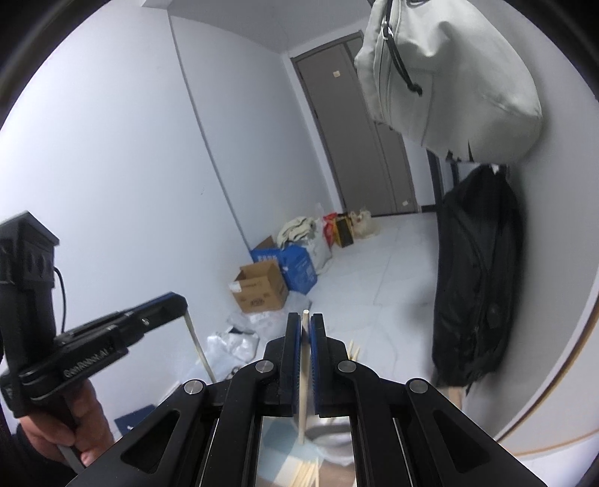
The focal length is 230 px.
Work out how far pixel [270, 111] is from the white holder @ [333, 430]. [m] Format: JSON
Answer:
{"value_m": 2.132}
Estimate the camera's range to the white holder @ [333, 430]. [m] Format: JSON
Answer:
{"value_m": 0.244}
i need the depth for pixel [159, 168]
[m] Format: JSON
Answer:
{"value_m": 0.942}
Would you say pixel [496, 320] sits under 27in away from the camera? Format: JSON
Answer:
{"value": true}
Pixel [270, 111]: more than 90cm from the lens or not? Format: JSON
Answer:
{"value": true}
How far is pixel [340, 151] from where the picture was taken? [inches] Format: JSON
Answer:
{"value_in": 89.6}
